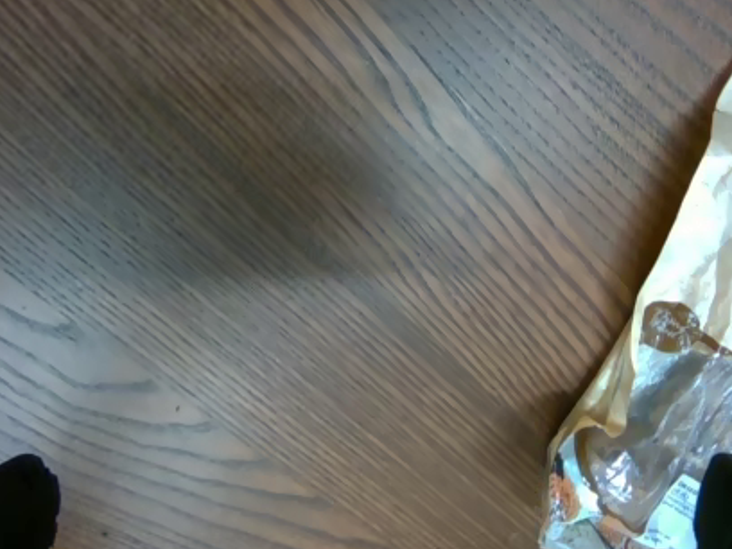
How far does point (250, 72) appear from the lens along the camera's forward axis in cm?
20.0

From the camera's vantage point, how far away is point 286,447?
0.841 ft

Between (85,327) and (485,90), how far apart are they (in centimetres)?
17.7

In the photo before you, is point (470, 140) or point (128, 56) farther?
point (470, 140)

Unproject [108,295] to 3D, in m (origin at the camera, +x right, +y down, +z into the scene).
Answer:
(-0.099, 0.008, 0.223)

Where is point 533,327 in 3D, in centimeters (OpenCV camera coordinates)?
(7.1, 2.3, 24.8)

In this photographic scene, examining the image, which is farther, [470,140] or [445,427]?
[445,427]

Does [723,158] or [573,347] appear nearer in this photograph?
[723,158]

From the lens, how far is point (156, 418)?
244mm

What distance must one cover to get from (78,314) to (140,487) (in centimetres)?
8.6

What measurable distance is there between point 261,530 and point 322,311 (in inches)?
4.57

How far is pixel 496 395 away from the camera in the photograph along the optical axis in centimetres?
25.8

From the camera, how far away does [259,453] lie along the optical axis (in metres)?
0.256

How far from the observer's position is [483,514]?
28.2cm

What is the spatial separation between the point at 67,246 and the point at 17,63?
6.4 centimetres

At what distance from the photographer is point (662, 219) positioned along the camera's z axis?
0.237 meters

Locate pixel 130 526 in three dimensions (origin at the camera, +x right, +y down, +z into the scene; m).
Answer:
(-0.108, 0.115, 0.263)

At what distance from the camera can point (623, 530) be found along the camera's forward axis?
253mm

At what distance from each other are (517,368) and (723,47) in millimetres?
147

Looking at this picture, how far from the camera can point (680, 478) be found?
8.3 centimetres

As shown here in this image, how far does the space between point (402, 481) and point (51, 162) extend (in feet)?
0.649

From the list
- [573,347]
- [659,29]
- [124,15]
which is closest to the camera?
[124,15]

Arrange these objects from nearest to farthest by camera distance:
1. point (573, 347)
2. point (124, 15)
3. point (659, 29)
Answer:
point (124, 15) → point (659, 29) → point (573, 347)
